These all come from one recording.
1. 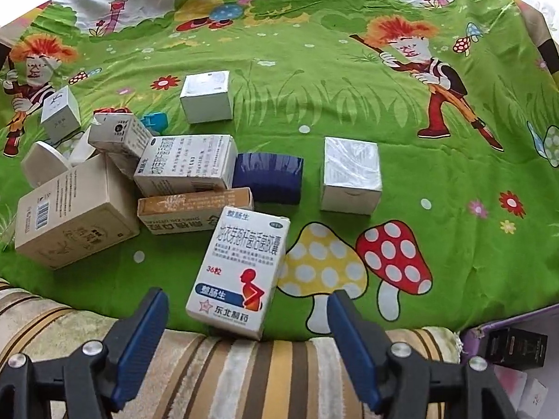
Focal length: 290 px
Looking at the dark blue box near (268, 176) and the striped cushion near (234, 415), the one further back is the dark blue box.
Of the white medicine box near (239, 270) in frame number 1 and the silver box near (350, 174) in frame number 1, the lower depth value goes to the white medicine box.
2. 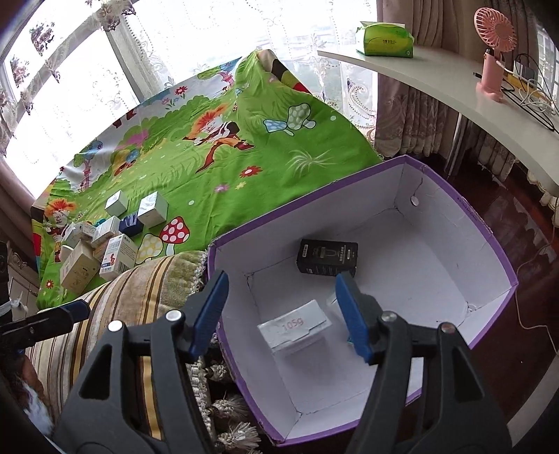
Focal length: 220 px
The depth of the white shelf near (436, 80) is 9.6 inches.
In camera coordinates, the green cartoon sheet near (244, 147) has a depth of 15.0 inches.
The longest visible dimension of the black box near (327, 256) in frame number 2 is 3.3 inches.
